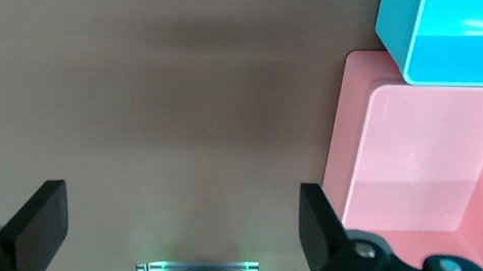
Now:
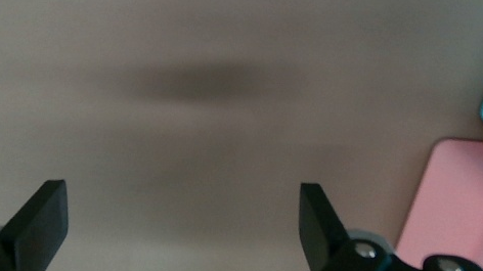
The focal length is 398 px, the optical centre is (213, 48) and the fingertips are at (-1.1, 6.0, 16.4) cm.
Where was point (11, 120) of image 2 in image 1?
[49, 66]
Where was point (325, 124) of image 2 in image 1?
[269, 47]
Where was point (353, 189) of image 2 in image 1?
[295, 94]
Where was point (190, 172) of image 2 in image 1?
[177, 93]
